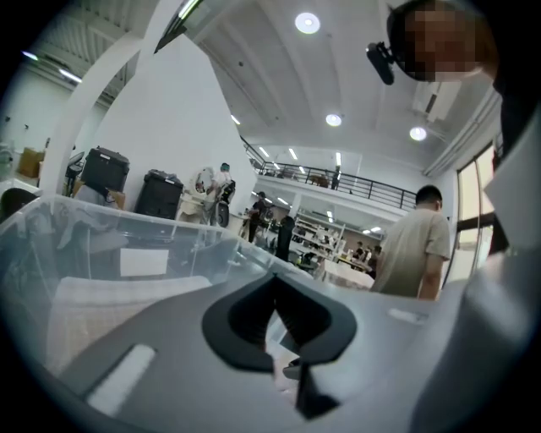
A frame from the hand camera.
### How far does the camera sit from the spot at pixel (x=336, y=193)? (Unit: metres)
about 4.569 metres

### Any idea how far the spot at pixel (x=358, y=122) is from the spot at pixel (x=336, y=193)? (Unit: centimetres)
about 336.1 centimetres

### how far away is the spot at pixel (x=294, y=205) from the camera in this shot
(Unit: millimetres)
about 5190 millimetres

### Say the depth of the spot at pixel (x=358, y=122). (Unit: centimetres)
about 414.5 centimetres

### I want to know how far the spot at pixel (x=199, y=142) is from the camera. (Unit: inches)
about 89.0 inches

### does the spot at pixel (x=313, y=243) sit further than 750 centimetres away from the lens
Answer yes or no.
no

